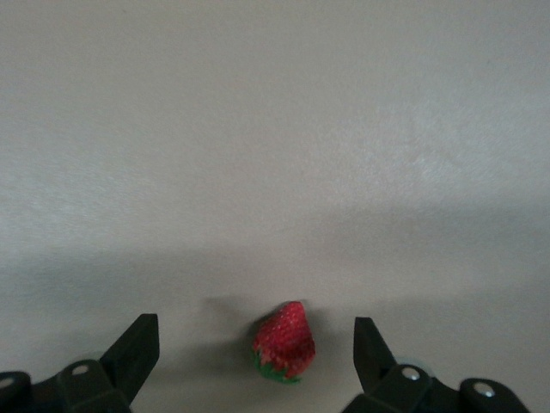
Query: If I'm looking through this camera, how far away is the strawberry? A rough figure will do.
Result: 16 centimeters
Query: Jaw opening for the strawberry? A rough figure will do.
Result: 3 centimeters
